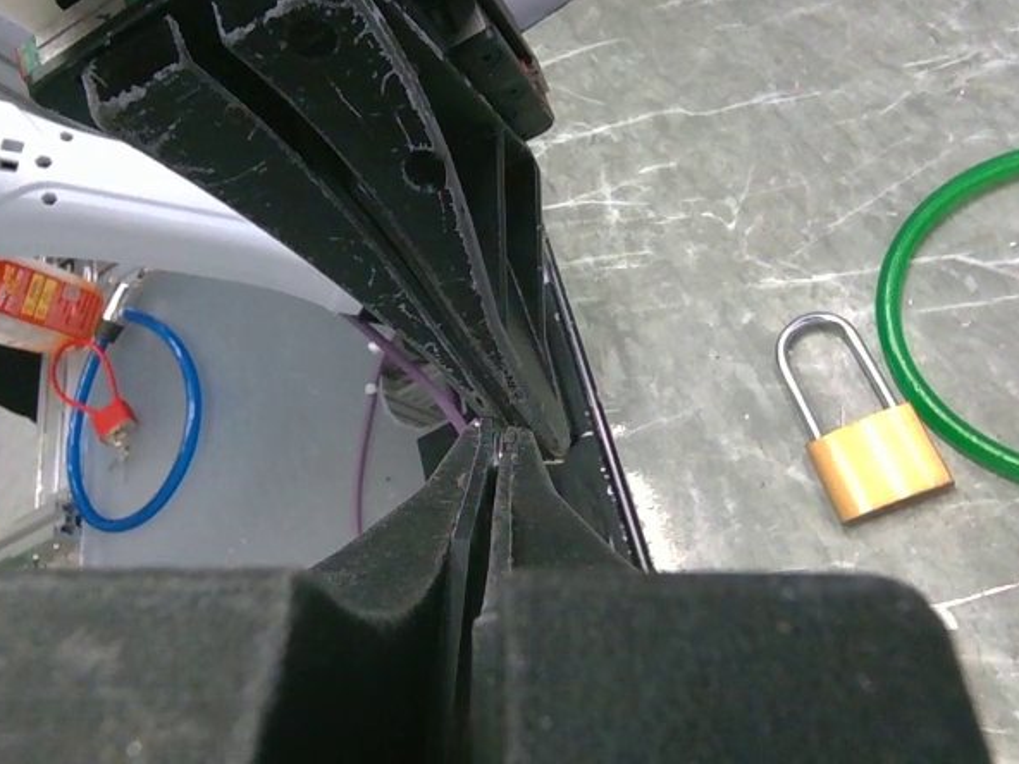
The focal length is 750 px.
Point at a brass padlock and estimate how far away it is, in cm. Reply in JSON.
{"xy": [876, 458], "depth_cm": 37.4}
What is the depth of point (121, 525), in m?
0.65
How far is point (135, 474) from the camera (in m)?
0.67
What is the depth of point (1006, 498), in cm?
35.7
